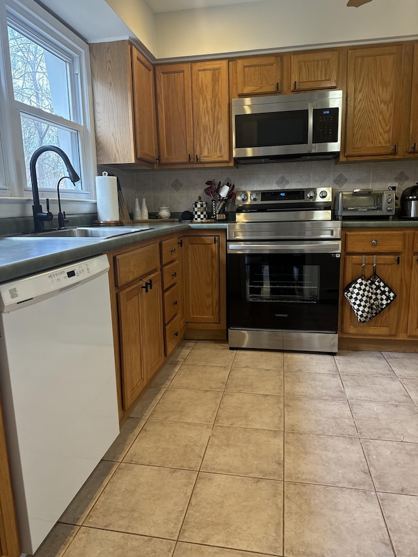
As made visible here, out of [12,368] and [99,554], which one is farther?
[99,554]

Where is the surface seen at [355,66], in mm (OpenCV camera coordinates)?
(1070, -1544, 2859)

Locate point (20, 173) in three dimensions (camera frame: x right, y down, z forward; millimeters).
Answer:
(-1003, -560, 2086)

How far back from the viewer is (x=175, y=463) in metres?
1.63

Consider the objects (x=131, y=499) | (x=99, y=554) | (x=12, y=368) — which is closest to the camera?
(x=12, y=368)

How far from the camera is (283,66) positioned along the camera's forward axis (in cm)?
294

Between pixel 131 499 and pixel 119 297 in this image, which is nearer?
pixel 131 499

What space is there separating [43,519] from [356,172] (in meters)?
3.12

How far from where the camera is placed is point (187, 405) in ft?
6.87

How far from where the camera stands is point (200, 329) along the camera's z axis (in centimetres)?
308

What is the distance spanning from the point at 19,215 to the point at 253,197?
172 cm

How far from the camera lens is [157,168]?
324 centimetres

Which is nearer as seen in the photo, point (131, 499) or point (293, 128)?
point (131, 499)

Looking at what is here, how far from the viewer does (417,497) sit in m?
1.42

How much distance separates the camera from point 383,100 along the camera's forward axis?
2.86 meters

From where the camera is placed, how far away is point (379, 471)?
1566 mm

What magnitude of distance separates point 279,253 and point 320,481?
1576 millimetres

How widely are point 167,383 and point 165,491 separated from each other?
91 cm

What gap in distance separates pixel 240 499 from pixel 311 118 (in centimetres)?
253

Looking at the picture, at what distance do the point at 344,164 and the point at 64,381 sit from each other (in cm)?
281

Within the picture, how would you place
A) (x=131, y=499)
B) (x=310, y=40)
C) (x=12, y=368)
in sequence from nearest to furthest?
(x=12, y=368) < (x=131, y=499) < (x=310, y=40)

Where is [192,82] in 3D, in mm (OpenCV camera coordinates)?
(-131, -1542, 3084)

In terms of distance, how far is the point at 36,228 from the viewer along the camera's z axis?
2.04 meters
